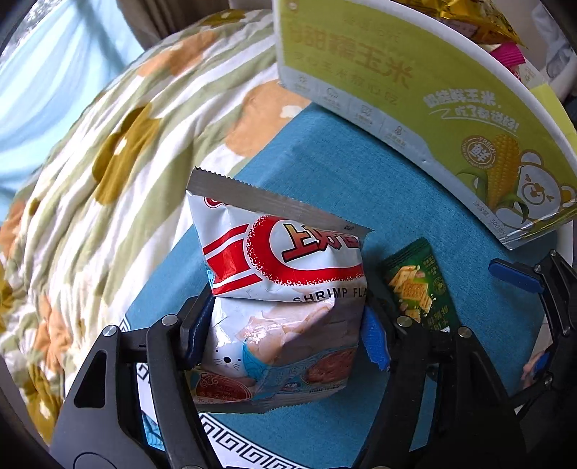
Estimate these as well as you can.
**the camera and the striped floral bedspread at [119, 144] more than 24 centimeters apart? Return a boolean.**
True

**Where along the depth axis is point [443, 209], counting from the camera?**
Roughly 16.5 centimeters

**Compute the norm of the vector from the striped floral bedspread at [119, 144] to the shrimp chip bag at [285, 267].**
Roughly 58.4 centimeters

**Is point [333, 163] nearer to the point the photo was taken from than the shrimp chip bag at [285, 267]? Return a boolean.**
False

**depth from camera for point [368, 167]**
Roughly 18.0 centimeters

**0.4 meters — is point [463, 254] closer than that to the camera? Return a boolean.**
True

